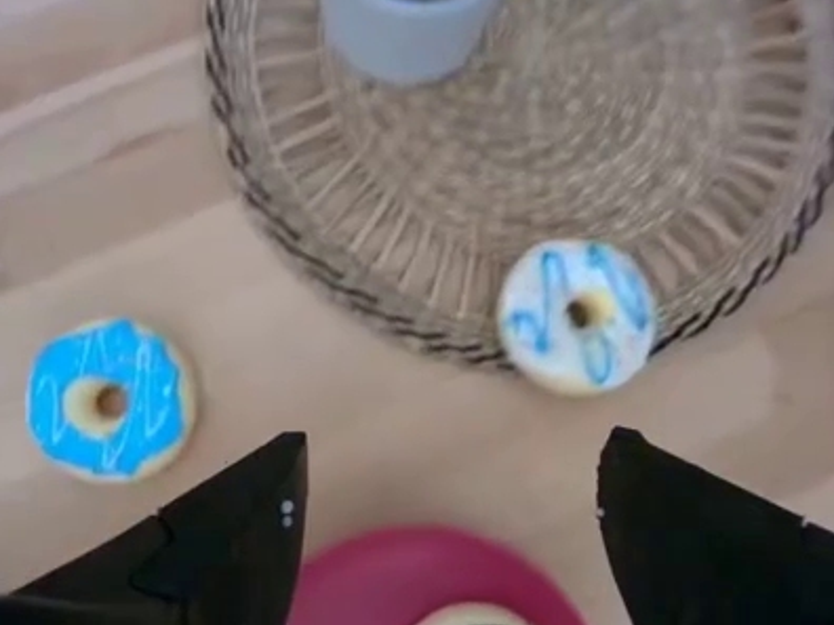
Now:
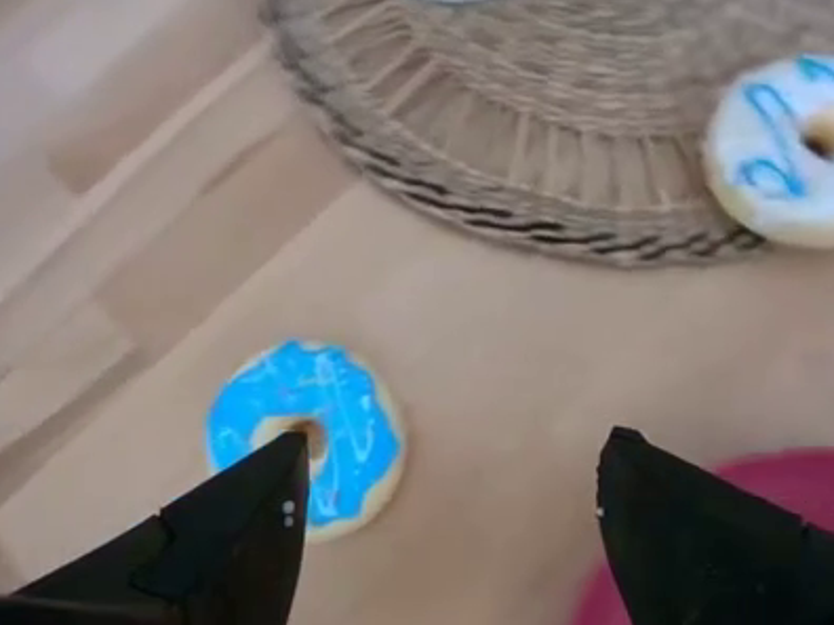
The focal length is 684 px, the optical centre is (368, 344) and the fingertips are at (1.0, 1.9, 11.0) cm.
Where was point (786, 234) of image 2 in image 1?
[527, 373]
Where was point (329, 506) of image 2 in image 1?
[111, 462]
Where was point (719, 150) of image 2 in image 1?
[508, 292]
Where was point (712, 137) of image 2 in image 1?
[510, 278]
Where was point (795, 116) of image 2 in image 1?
[568, 288]
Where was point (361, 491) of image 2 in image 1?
[139, 458]
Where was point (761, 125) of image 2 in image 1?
[540, 286]
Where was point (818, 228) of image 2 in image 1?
[546, 378]
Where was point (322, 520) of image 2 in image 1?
[101, 470]
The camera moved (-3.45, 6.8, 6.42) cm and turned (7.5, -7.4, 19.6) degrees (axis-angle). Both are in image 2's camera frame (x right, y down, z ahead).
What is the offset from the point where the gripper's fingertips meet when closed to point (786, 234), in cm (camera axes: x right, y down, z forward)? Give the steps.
In image 1: (527, 373)
Lens distortion: small
Corrected for the turn = (527, 373) rotated by (-7.5, 7.4, -19.6) degrees = (640, 391)
Shift in y = 391 - 234 = 157 px
Pixels from centre = 391 - 344 = 47 px
Depth = (focal length * move down - pixels from centre * move ahead) / shift = (684 * 6.8 - 47 * 6.42) / 157 = (4651.2 - 301.74) / 157 = 4349.46 / 157 = 27.7 cm
Right of the camera ≈ 17.1 cm
Down from the camera ≈ -4.5 cm
Offset = (right, down, depth) - fingertips = (17.1, -4.5, 27.7) - (1.0, 1.9, 11.0) = (16.1, -6.4, 16.7) cm
Between the fingers? no
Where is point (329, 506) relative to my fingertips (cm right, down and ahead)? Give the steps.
In image 1: (111, 462)
Lens distortion: small
Corrected for the turn = (111, 462) rotated by (-7.5, 7.4, -19.6) degrees = (267, 615)
Shift in y = 615 - 506 = 109 px
Pixels from centre = 615 - 344 = 271 px
Depth = (focal length * move down - pixels from centre * move ahead) / shift = (684 * 6.8 - 271 * 6.42) / 109 = (4651.2 - 1739.82) / 109 = 2911.38 / 109 = 26.7 cm
Right of the camera = (x - centre x) * depth / focal length = (329 - 368) * 26.7 / 684 = -1.5 cm
Down from the camera = (y - centre y) * depth / focal length = (506 - 344) * 26.7 / 684 = 6.3 cm
Offset = (right, down, depth) - fingertips = (-1.5, 6.3, 26.7) - (1.0, 1.9, 11.0) = (-2.5, 4.4, 15.7) cm
Between the fingers? no
